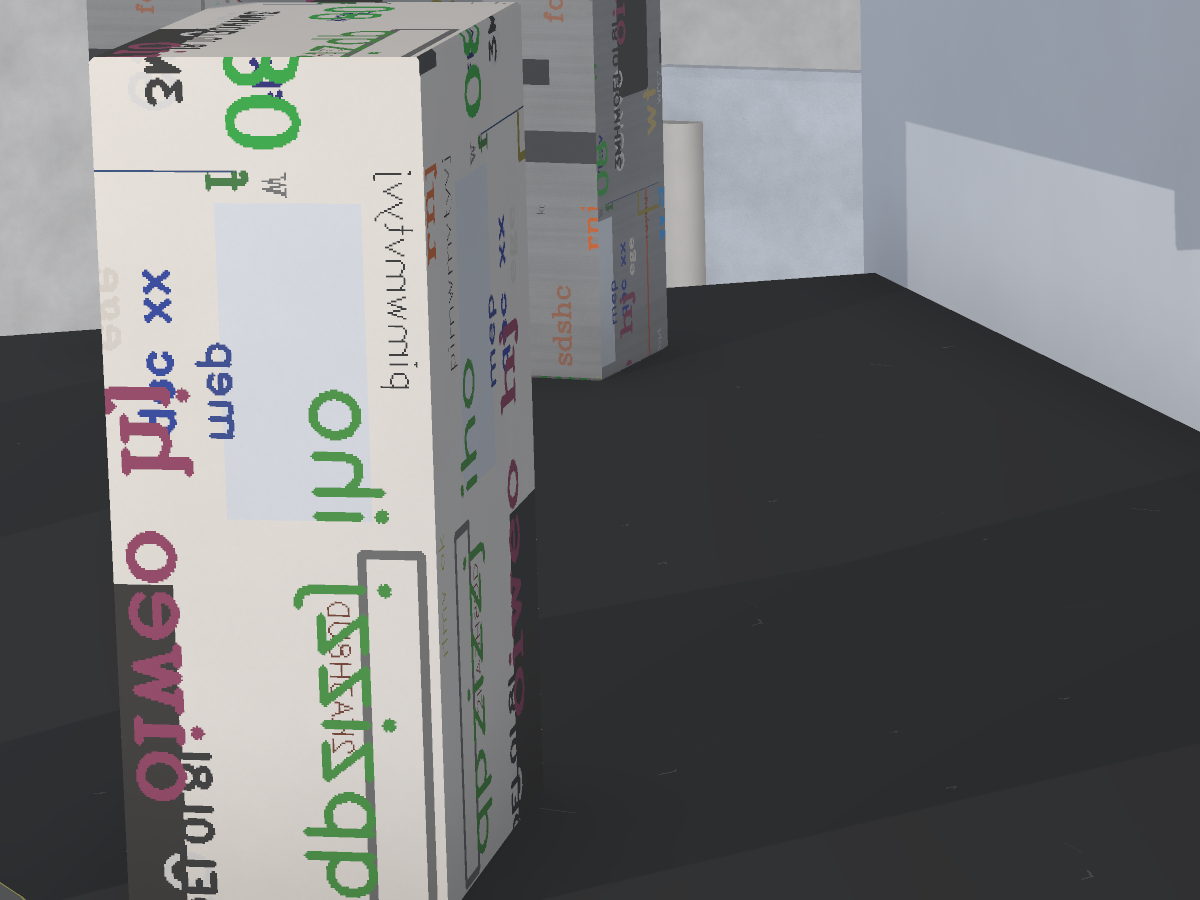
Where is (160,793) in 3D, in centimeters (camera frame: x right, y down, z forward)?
(-8.5, 6.7, 90.5)

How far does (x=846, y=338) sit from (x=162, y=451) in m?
0.619

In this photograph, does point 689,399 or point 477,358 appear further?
point 689,399

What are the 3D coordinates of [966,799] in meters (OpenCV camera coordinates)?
(0.077, 0.073, 0.972)

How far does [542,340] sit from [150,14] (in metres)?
0.163

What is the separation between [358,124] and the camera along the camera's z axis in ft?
2.853

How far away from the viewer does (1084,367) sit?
4.648 ft

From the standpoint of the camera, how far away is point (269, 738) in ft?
2.948

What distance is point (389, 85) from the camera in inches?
34.13

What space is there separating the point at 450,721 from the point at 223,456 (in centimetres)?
6.8

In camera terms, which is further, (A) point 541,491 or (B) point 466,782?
(A) point 541,491

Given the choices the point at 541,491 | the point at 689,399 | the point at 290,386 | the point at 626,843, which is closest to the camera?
the point at 290,386

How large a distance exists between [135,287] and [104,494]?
0.407m

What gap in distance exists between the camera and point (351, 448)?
0.883 meters

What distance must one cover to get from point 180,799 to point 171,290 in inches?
3.95

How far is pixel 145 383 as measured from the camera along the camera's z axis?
2.914ft

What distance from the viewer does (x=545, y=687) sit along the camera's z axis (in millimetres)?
1070

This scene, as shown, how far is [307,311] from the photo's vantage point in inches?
34.61

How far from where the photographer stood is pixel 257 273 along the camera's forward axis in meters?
0.879

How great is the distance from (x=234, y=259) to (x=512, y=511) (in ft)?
0.330

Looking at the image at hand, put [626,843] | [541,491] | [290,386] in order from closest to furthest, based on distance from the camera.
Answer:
[290,386] → [626,843] → [541,491]

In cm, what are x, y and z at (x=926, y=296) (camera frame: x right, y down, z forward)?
(10.9, -5.1, 155.4)
